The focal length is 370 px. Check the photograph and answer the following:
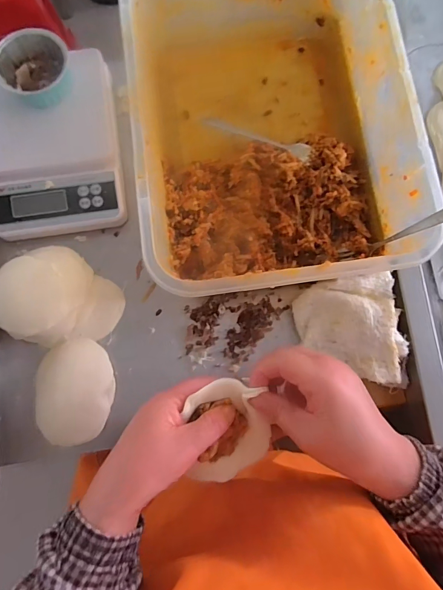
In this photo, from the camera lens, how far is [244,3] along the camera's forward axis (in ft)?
1.516

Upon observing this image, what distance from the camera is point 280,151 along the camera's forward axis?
0.441 meters

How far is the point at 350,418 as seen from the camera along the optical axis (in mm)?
271

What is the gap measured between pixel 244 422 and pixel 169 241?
0.203 m

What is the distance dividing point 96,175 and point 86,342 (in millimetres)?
197

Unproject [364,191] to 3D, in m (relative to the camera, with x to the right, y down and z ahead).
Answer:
(0.172, -0.125, 0.448)

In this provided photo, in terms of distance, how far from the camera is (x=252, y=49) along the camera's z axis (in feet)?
1.642

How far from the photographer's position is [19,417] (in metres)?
0.426

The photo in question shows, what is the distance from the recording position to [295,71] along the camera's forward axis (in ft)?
1.621

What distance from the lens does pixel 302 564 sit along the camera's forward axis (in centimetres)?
24.1

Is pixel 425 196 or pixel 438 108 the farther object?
pixel 438 108

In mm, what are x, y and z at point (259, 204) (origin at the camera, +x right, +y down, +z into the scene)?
(44, -106, 436)

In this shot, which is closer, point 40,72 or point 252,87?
point 40,72

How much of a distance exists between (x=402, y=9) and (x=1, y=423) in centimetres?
70.7

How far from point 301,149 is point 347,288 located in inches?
7.11

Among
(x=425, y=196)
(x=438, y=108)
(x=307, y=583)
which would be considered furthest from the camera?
(x=438, y=108)

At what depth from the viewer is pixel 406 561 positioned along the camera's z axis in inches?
8.69

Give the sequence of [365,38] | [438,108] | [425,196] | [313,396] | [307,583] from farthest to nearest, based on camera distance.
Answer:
[438,108], [365,38], [425,196], [313,396], [307,583]

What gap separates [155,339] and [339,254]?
9.25 inches

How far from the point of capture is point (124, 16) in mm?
372

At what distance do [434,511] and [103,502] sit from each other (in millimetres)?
226

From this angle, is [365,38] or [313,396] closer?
[313,396]

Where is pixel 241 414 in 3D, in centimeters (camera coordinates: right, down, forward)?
(1.7, 10.2, 31.8)
